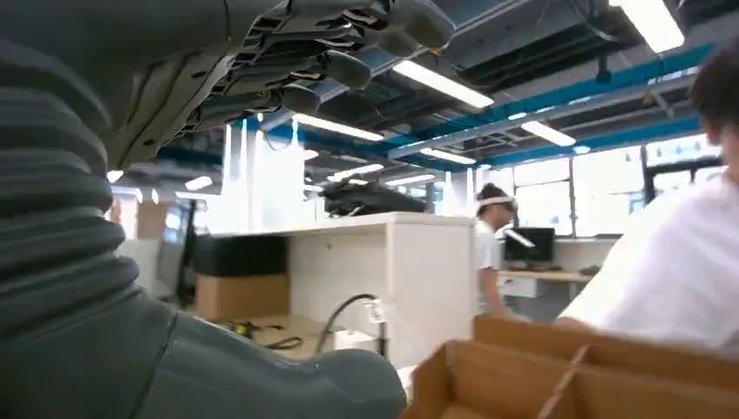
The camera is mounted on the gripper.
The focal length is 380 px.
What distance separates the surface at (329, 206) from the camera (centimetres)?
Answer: I'd say 71.4 cm.
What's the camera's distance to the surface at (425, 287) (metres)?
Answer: It's 0.570 m away.
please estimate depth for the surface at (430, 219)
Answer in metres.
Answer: The surface at (430, 219) sits about 0.580 m away.
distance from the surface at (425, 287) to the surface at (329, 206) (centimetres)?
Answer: ~25.2 cm
